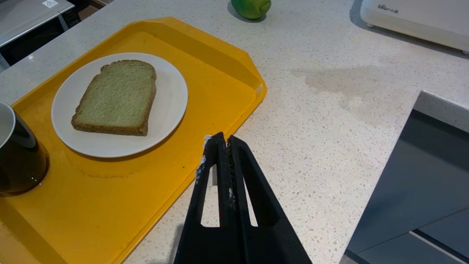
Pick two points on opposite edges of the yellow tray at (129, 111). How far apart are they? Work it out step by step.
Physical span: about 43.4 cm
Endpoints: (0, 260), (201, 30)
Span in pixels = sqrt((201 - 0)^2 + (260 - 30)^2) = 305 px
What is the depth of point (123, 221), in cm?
33.3
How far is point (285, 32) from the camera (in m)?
0.522
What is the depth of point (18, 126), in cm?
30.4
